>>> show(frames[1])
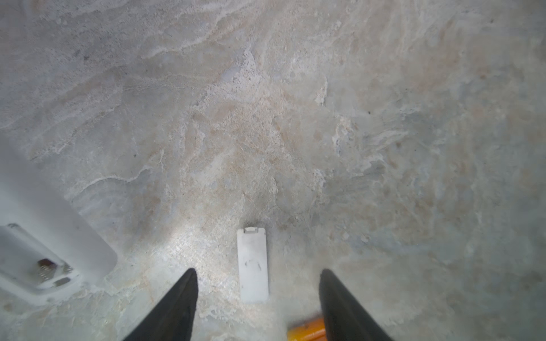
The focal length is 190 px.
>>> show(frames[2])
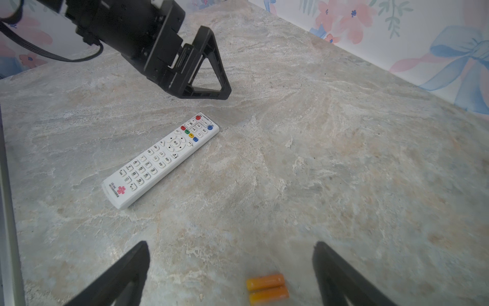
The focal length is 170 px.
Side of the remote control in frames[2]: left.
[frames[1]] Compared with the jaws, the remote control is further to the left in the image.
